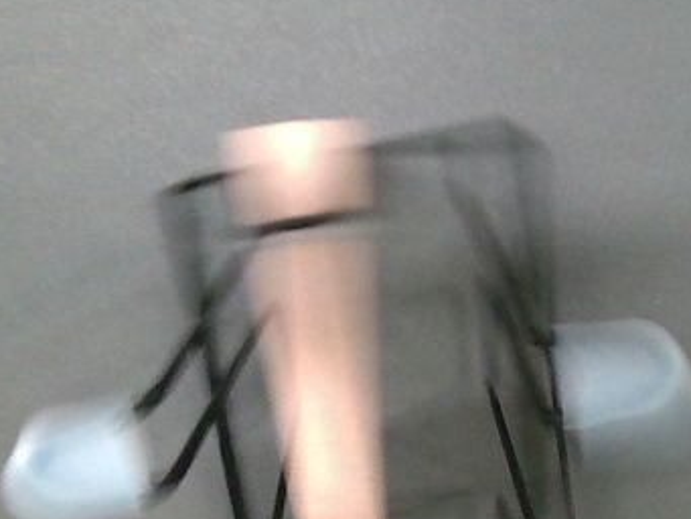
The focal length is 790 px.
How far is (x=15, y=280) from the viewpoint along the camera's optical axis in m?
0.299

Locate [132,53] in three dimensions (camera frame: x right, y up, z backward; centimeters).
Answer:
(-7.3, 7.1, -28.5)

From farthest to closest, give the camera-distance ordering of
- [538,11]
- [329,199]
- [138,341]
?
[138,341] > [538,11] > [329,199]

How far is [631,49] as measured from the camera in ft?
0.913

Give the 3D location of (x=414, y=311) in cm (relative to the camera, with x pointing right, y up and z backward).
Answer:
(2.6, -2.0, -29.6)

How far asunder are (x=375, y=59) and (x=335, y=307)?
7.13 inches

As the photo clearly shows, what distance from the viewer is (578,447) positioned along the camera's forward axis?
30.2 cm

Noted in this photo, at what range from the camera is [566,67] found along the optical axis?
0.280 meters

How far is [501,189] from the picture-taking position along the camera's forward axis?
28.8cm

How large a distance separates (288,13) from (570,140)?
0.109 metres

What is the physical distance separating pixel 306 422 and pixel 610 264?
0.199 metres

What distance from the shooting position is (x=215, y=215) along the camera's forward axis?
293mm

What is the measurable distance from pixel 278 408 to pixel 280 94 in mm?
117

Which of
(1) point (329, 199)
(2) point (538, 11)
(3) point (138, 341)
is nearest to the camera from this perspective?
(1) point (329, 199)

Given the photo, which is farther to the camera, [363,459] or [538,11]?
[538,11]

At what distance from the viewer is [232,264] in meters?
0.296

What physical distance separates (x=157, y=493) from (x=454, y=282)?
14.2cm

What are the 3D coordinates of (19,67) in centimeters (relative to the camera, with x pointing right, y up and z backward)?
(-11.3, 6.6, -28.7)

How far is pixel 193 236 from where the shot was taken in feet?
0.966

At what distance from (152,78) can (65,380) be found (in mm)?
117

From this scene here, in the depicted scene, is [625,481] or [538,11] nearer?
[538,11]

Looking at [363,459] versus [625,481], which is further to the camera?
[625,481]

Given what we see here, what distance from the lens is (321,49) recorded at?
0.283m
